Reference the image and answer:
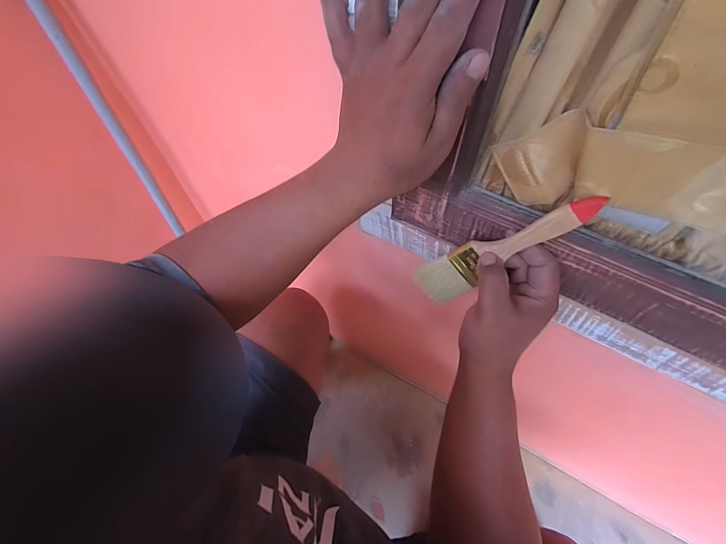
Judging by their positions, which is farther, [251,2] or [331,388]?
[331,388]

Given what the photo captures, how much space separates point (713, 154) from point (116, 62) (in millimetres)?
633

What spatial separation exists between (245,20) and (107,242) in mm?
415

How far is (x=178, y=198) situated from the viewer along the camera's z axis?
62.1 cm

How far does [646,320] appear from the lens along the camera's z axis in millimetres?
322

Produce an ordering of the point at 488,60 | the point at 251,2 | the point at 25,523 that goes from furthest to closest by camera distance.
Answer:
the point at 251,2 → the point at 25,523 → the point at 488,60

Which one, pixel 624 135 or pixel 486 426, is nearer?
pixel 624 135

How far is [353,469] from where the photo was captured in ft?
2.682

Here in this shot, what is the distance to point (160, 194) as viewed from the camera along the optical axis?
589mm

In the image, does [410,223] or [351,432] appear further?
[351,432]

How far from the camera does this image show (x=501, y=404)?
338 millimetres

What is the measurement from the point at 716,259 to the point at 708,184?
3.50 inches

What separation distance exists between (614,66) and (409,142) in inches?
5.27

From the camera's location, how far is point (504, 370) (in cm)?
33.2

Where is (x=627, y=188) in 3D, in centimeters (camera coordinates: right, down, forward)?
(19.5, -6.2, 26.1)

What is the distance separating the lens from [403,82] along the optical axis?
0.723ft

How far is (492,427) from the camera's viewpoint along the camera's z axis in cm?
33.5

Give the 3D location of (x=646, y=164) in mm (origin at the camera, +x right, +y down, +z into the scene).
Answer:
(192, -73, 240)

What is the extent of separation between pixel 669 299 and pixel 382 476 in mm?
704

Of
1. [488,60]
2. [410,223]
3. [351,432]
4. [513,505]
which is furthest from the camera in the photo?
[351,432]

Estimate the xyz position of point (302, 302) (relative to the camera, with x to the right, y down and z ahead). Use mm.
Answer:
(-84, 42, 489)

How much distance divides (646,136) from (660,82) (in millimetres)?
33

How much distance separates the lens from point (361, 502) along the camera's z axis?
776mm
